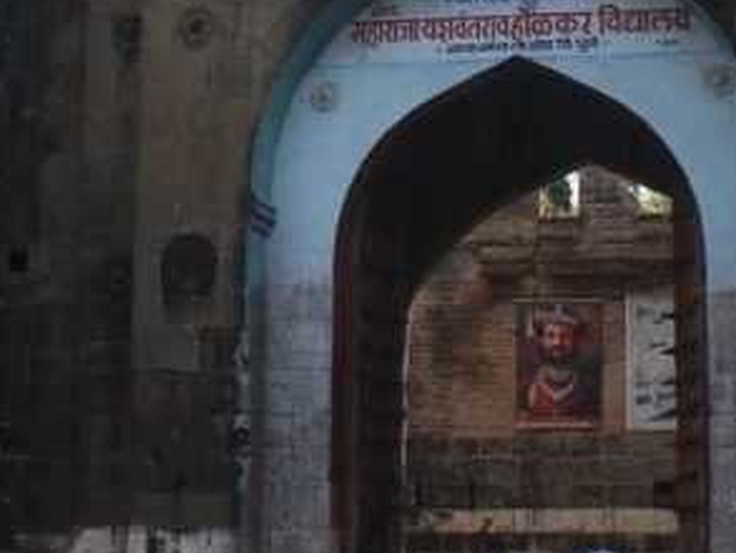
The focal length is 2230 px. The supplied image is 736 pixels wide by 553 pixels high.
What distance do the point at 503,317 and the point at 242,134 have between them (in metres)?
11.9

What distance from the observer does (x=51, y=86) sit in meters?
14.6

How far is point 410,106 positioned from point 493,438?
37.0ft

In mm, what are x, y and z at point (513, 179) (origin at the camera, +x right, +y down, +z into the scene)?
(1097, -729, 16781)

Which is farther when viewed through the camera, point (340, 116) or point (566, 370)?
point (566, 370)

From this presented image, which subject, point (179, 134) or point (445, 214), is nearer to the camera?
point (179, 134)

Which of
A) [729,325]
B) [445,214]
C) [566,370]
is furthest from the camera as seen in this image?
[566,370]

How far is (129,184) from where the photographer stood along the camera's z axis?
14.3 meters

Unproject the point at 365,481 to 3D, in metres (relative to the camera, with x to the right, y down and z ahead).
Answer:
(-0.01, 1.34, 14.69)

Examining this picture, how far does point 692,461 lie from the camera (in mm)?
13617

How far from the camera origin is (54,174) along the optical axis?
14.5 meters

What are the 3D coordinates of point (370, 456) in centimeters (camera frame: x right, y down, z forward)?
(2, 118, 1481)

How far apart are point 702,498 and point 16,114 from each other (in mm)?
5060

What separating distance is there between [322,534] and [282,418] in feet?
2.48

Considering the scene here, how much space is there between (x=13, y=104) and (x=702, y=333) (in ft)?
15.4

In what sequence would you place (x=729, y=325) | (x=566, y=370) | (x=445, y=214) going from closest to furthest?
(x=729, y=325)
(x=445, y=214)
(x=566, y=370)

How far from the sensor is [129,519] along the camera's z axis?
13716 millimetres

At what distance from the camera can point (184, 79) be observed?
14039 millimetres

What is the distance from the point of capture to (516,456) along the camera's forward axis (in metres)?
24.9

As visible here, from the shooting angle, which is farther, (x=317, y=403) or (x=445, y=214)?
(x=445, y=214)

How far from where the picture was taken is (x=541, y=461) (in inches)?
979

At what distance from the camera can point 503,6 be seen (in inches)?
554

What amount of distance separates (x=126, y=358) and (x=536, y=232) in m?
11.6
